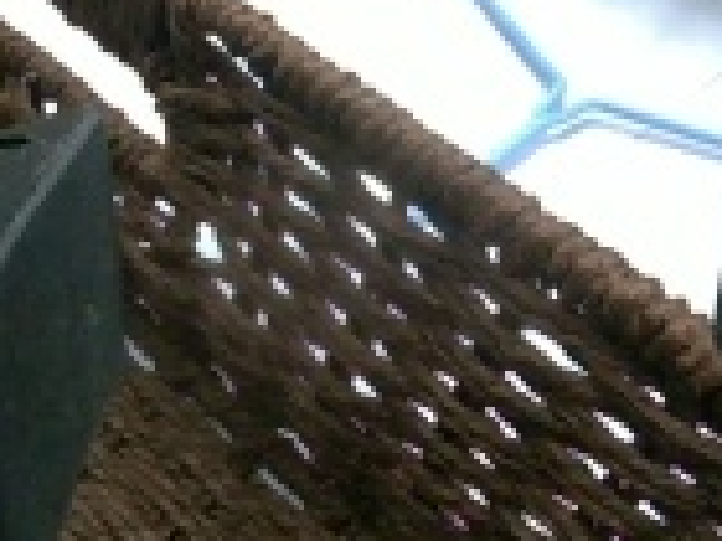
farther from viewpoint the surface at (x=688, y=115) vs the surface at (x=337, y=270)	the surface at (x=688, y=115)
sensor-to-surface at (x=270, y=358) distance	9.1 in
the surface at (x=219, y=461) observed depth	10.3 in
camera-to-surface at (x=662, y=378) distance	6.3 in
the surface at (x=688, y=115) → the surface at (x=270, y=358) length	7.5 in
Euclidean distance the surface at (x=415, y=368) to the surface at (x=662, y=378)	2.0 in
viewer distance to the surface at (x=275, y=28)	7.6 in
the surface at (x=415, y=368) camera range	7.9 in
